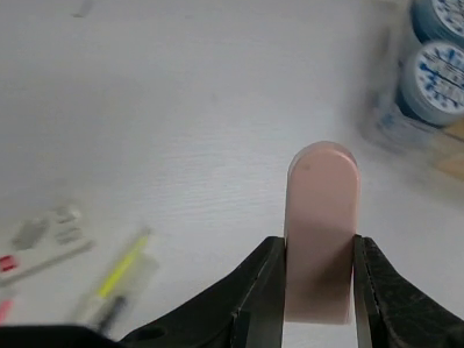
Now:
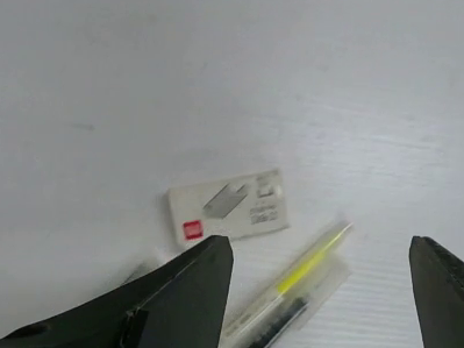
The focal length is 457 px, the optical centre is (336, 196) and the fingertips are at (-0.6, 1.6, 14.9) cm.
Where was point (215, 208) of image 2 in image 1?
[23, 241]
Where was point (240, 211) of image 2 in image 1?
[46, 238]
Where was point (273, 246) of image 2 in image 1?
[87, 260]
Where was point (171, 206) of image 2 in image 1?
out of view
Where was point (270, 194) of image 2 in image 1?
[70, 219]
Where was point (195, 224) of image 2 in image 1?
[8, 257]
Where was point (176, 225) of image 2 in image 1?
out of view
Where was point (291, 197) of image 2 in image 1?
[93, 218]
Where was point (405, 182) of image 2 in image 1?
[191, 184]
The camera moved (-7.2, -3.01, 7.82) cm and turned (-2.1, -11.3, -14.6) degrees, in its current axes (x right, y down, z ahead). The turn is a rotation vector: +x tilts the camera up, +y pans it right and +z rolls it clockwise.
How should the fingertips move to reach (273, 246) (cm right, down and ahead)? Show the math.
Same point in image 1: (87, 260)
Lens distortion: small
Without the rotation = (87, 260) rotated by (2.1, 11.3, 14.6) degrees = (188, 190)
Shift in x = 188 - 273 = -85 px
Pixels from centre = 188 - 336 = -148 px
Depth = (focal length * move right - pixels from centre * move ahead) / shift = (457 * (-7.2) - (-148) * 7.82) / (-85) = (-3290.4 - (-1157.36)) / (-85) = -2133.04 / (-85) = 25.1 cm
Right of the camera = (x - centre x) * depth / focal length = (273 - 336) * 25.1 / 457 = -3.5 cm
Down from the camera = (y - centre y) * depth / focal length = (246 - 196) * 25.1 / 457 = 2.7 cm
From the fingertips = (right, down, depth) - fingertips = (-3.5, 2.7, 25.1) - (-0.6, 1.6, 14.9) = (-2.9, 1.1, 10.2) cm
Between the fingers? no
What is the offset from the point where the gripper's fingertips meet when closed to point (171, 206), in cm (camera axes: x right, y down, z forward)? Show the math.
Same point in image 1: out of view, so can't triangulate
Depth: about 21.7 cm
Right of the camera = (x - centre x) * depth / focal length = (171 - 336) * 21.7 / 457 = -7.8 cm
Down from the camera = (y - centre y) * depth / focal length = (206 - 196) * 21.7 / 457 = 0.5 cm
From the fingertips = (right, down, depth) - fingertips = (-7.8, 0.5, 21.7) - (-0.6, 1.6, 14.9) = (-7.2, -1.1, 6.8) cm
Between the fingers? no
